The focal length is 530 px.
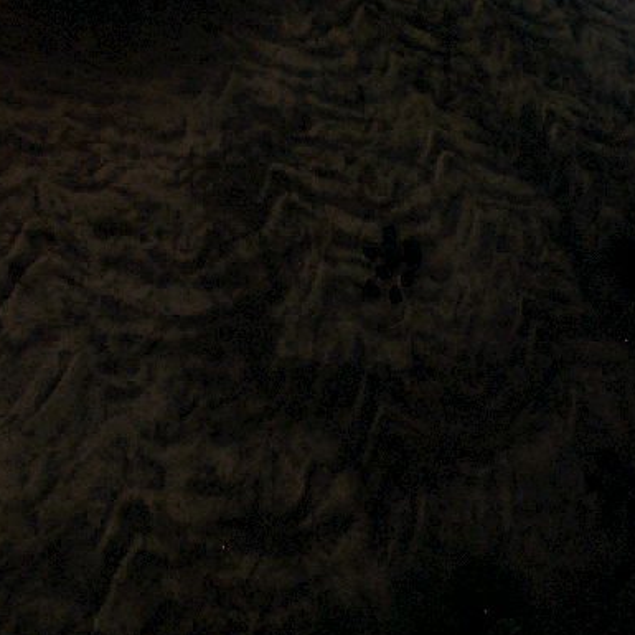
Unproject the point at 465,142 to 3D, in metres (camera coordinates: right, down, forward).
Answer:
(1.16, -1.37, 3.96)

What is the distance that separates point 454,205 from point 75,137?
8.40ft

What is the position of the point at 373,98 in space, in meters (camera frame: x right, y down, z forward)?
(0.42, -1.64, 3.72)

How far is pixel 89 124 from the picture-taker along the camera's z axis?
9.36 feet

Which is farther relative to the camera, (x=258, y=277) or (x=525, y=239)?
(x=525, y=239)

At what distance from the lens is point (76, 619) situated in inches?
93.8

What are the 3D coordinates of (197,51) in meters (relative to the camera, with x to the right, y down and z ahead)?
(-0.79, -1.74, 3.22)

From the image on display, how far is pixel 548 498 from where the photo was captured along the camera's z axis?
3.47 meters

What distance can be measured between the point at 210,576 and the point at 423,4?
14.6ft

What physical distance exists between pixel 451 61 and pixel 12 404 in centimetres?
396

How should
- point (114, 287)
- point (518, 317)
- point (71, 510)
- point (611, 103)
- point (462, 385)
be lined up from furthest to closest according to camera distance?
point (611, 103) > point (518, 317) > point (462, 385) > point (114, 287) > point (71, 510)

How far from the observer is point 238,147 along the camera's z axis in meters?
3.17

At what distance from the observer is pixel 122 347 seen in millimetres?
2650

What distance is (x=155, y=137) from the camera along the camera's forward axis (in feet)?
9.79

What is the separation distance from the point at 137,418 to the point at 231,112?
74.9 inches

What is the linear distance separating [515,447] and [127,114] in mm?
3111

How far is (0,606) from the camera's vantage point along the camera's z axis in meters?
2.30

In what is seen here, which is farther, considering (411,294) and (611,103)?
(611,103)

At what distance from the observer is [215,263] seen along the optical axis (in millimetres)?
2945

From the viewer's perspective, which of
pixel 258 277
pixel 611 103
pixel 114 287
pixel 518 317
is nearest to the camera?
pixel 114 287

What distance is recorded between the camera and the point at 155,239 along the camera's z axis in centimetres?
283

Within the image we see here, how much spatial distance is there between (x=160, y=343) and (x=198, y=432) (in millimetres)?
478

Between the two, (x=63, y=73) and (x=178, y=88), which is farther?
(x=178, y=88)
